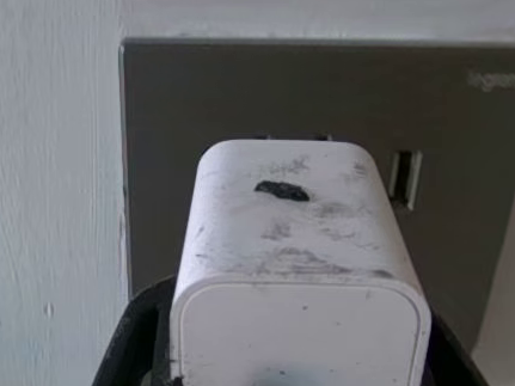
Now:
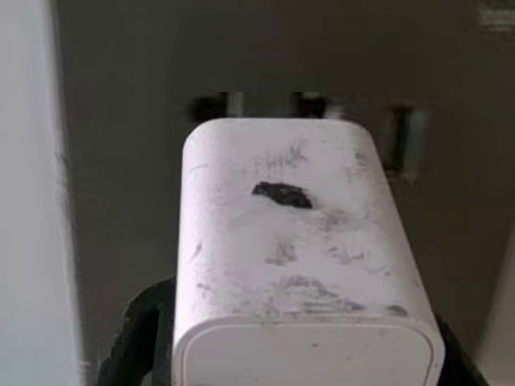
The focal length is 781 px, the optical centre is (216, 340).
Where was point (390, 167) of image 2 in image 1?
[392, 193]
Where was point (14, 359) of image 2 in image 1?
[72, 357]
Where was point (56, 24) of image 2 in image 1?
[125, 83]
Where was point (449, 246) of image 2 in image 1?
[444, 266]
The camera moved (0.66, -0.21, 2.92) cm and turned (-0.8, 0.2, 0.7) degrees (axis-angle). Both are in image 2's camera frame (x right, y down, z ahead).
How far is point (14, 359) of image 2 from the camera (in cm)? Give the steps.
In image 1: (72, 357)
Lens distortion: small
Without the rotation = (72, 357) rotated by (0.8, -0.2, -0.7) degrees = (69, 348)
Parallax in x = 69 - 14 = 55 px
Pixels from centre = 69 - 216 = -147 px
Depth = (focal length * move right - pixels from centre * move ahead) / parallax = (781 * 0.66 - (-147) * 2.92) / 55 = (515.46 - (-429.24)) / 55 = 944.7 / 55 = 17.2 cm
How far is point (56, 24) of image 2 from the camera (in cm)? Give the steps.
In image 1: (125, 83)
Lens distortion: small
Without the rotation = (125, 83) rotated by (0.8, -0.2, -0.7) degrees = (119, 72)
Parallax in x = 119 - 56 = 63 px
Pixels from centre = 119 - 216 = -97 px
Depth = (focal length * move right - pixels from centre * move ahead) / parallax = (781 * 0.66 - (-97) * 2.92) / 63 = (515.46 - (-283.24)) / 63 = 798.7 / 63 = 12.7 cm
